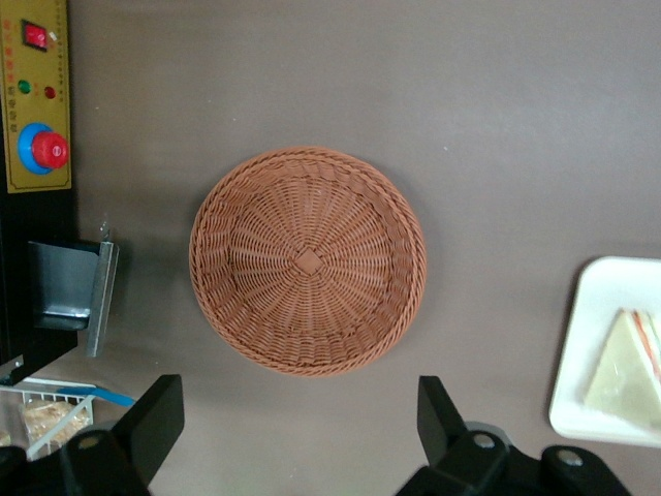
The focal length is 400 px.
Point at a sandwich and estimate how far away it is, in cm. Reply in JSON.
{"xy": [625, 384], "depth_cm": 54.7}
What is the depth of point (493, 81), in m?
0.469
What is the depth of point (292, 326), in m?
0.551
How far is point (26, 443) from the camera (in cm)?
66.0
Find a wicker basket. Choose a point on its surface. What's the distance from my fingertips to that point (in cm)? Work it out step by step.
Where the fingertips would meet: at (303, 381), depth ≈ 16.3 cm
Wicker basket: at (308, 258), depth ≈ 52.5 cm
Ahead = object depth - fingertip depth = 52.5 - 16.3 = 36.2 cm
Right of the fingertips ≈ -2.1 cm
Down from the fingertips ≈ -4.5 cm
Straight-line distance = sqrt(ahead^2 + right^2 + down^2) = sqrt(36.2^2 + (-2.1)^2 + (-4.5)^2) = 36.5 cm
